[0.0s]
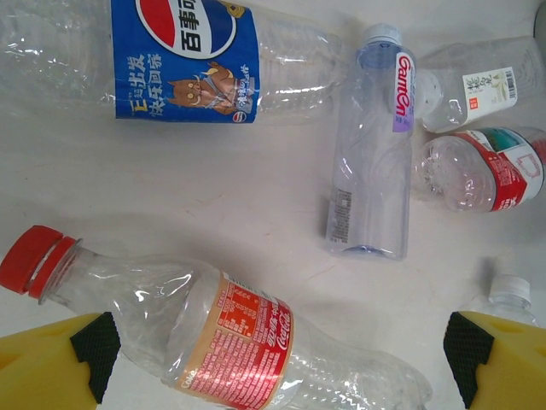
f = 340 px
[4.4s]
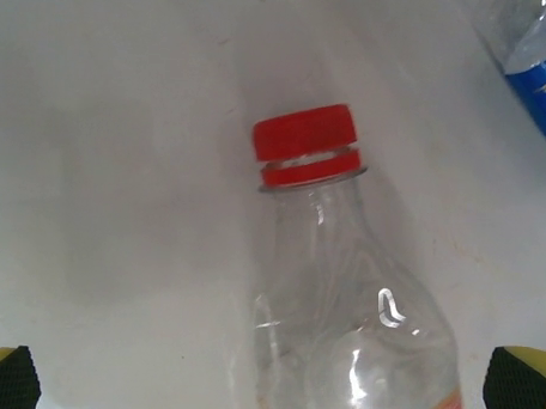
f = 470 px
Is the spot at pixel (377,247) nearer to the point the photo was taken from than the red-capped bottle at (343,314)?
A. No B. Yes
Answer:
A.
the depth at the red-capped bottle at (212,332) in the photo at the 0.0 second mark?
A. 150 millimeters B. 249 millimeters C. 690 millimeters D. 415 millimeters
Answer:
A.
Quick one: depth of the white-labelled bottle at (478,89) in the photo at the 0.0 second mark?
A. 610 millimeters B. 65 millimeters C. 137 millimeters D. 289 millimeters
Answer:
D.
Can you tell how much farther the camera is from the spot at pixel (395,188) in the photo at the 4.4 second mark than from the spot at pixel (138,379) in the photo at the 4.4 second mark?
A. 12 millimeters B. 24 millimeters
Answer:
B.
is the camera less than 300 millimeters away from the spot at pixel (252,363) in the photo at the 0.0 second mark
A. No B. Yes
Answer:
B.
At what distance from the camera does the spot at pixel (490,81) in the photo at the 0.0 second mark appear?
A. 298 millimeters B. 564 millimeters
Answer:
A.
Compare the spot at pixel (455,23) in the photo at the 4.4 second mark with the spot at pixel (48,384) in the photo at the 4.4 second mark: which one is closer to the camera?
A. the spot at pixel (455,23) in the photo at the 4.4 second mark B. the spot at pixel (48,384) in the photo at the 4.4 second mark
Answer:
B.
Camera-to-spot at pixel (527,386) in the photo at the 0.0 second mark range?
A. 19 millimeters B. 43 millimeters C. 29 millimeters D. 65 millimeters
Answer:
D.
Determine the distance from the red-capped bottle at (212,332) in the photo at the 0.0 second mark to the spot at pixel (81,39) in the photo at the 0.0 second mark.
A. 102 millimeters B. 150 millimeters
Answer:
B.
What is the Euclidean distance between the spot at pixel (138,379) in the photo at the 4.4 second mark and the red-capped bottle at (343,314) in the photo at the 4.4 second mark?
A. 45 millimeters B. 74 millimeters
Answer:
B.
